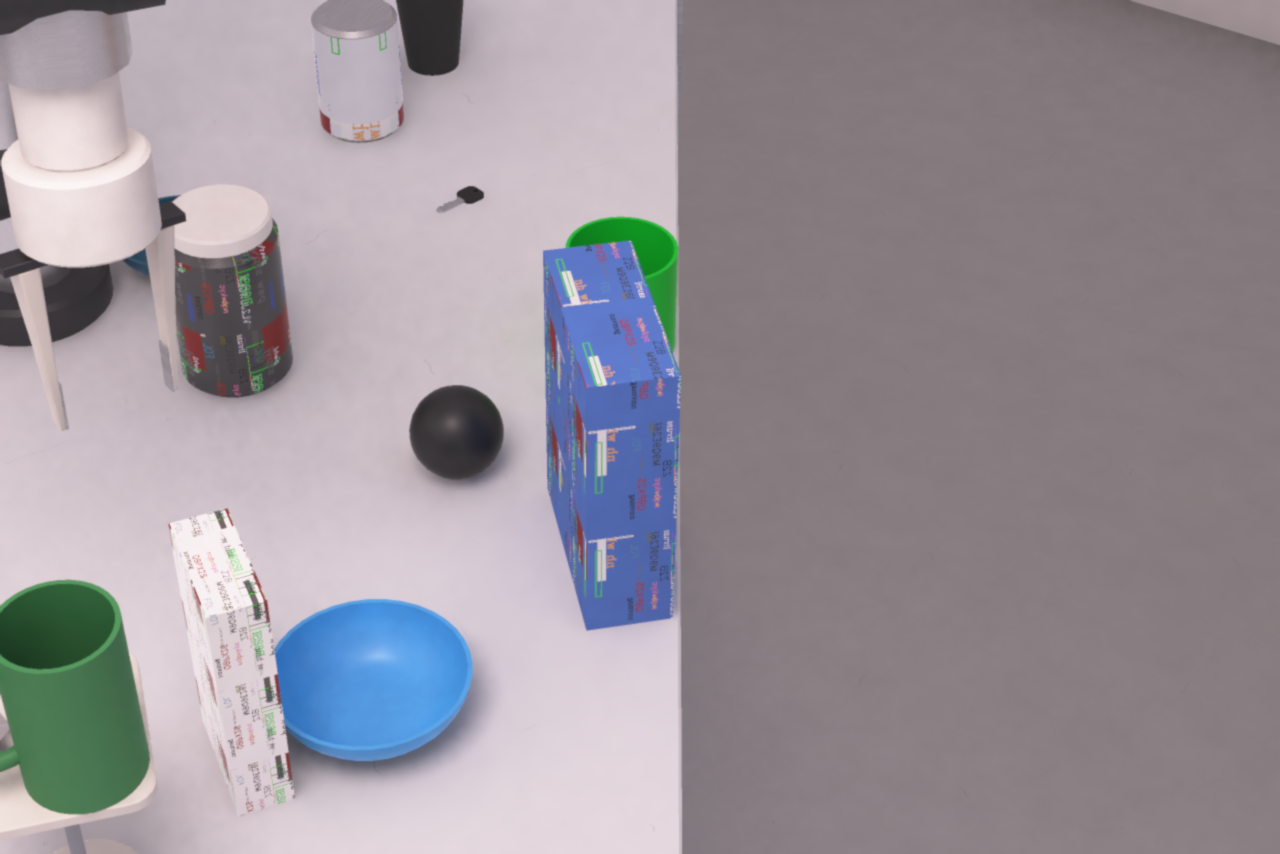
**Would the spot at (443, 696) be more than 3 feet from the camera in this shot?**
yes

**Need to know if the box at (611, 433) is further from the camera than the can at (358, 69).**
no

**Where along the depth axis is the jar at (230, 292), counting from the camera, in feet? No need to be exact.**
5 feet

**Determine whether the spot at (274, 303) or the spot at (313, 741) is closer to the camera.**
the spot at (313, 741)

